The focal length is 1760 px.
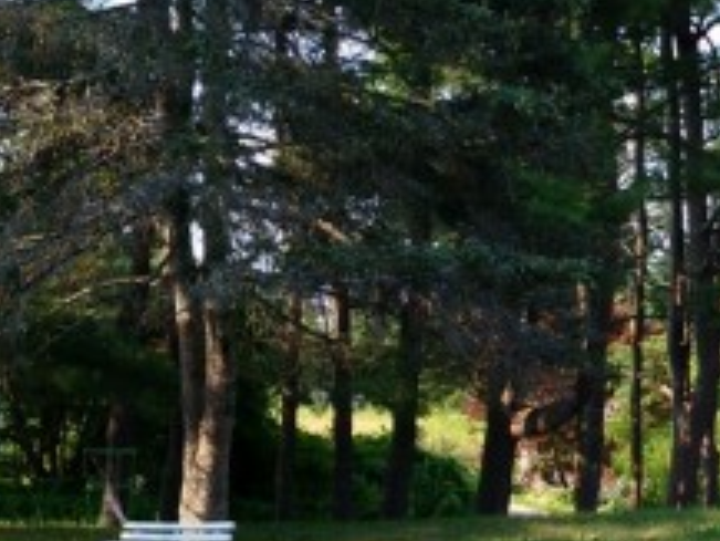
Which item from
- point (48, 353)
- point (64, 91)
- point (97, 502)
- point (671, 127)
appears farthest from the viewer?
point (97, 502)

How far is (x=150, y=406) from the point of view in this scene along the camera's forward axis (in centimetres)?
1798

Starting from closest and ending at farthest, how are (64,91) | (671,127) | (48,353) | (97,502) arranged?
(64,91), (48,353), (671,127), (97,502)

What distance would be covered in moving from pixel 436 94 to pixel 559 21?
1665mm

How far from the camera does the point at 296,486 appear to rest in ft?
90.2

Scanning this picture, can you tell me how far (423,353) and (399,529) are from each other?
2.45 metres

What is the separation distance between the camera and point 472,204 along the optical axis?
16.1 metres

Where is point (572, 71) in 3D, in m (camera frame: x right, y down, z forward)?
(2.03, -1.91, 17.07)

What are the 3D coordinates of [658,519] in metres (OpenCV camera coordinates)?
(3.05, 2.55, 18.34)

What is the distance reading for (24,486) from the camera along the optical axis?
2724cm

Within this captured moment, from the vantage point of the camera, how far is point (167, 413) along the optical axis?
1854 centimetres

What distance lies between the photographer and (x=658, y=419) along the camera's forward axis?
3430cm

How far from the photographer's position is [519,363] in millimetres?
14703

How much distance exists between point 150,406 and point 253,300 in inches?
172

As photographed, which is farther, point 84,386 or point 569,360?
point 84,386

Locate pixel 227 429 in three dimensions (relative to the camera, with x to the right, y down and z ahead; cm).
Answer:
(-112, 134, 1479)

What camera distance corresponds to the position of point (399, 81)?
55.5ft

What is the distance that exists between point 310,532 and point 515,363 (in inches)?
174

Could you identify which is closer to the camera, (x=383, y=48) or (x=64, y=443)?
(x=383, y=48)

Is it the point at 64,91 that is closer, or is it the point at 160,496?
the point at 64,91

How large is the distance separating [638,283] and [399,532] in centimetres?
771

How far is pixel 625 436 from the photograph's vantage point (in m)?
34.2

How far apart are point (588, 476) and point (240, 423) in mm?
5244
